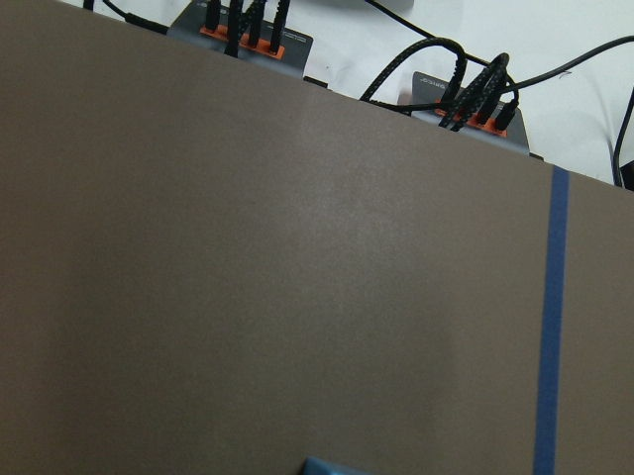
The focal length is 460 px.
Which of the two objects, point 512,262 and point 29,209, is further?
point 512,262

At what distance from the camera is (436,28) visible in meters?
0.406

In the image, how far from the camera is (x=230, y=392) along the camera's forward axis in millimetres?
175

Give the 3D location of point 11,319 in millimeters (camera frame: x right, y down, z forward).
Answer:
(-112, 30, 166)

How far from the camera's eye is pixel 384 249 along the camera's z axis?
20.8 cm

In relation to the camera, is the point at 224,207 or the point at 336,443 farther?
the point at 224,207

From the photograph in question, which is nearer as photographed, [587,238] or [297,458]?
[297,458]

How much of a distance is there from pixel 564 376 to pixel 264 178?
16.3 centimetres

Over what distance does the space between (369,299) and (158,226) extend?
9.4 centimetres

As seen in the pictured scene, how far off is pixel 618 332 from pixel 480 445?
0.094m

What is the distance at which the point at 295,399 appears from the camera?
0.179 m

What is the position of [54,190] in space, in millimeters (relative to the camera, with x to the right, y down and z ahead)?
(-106, -18, 184)

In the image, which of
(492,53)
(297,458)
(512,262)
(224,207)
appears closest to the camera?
(297,458)

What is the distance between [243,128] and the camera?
8.32 inches

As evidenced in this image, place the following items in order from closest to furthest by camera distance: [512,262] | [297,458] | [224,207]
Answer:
[297,458], [224,207], [512,262]

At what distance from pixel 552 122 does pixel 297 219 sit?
0.306m

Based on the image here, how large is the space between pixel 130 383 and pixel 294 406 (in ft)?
0.203

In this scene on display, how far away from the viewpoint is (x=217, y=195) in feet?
0.651

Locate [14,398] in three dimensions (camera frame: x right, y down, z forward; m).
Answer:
(-0.106, 0.057, 0.159)

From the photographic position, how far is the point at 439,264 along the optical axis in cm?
21.2

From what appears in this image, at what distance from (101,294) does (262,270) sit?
6.2cm

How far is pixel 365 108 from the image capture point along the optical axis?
0.755 ft

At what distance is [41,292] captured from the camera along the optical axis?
0.561 feet
